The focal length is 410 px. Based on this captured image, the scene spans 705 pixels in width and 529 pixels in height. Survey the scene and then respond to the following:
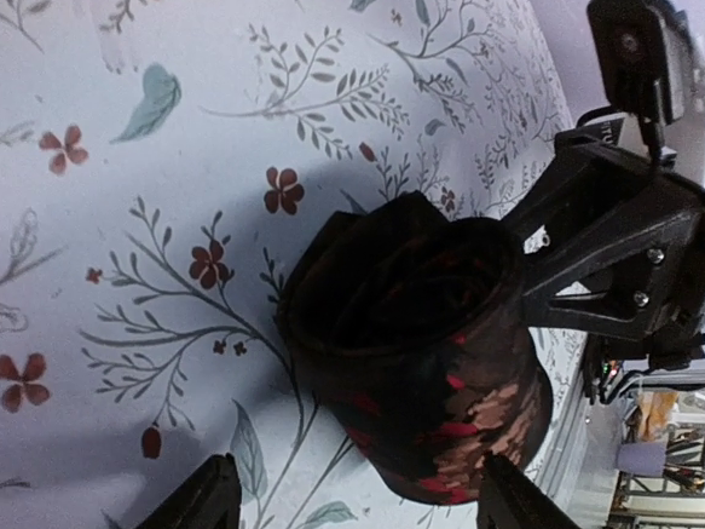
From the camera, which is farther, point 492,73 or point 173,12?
point 492,73

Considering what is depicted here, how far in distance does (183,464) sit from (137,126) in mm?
90

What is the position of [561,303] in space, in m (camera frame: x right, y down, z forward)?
(0.079, 0.015, 0.143)

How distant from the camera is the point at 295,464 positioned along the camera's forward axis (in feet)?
0.40

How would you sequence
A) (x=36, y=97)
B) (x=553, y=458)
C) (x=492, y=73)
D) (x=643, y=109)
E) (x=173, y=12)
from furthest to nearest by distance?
1. (x=553, y=458)
2. (x=492, y=73)
3. (x=643, y=109)
4. (x=173, y=12)
5. (x=36, y=97)

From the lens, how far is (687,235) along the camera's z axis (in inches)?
5.00

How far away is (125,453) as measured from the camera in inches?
3.30

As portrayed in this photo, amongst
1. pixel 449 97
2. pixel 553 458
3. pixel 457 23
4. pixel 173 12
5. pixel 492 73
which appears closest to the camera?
pixel 173 12

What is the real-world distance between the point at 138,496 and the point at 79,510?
1.6cm

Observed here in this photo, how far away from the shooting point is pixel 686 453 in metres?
0.56

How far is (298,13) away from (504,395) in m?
0.15

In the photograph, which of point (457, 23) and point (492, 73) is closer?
point (457, 23)

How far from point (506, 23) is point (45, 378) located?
1.444 ft

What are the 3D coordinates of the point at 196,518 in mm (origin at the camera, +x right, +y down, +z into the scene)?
(-32, 51, 69)

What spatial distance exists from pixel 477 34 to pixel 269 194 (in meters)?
0.25

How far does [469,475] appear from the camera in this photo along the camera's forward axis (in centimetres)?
10.6

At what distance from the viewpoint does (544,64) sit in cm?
44.3

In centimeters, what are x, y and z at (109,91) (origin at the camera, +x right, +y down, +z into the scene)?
(-6.4, -4.5, 8.9)

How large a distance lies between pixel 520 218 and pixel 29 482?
173 millimetres

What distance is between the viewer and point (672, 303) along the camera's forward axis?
0.14 m

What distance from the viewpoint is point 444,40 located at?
0.757 ft

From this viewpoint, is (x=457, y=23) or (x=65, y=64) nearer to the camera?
(x=65, y=64)

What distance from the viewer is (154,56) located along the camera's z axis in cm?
9.8
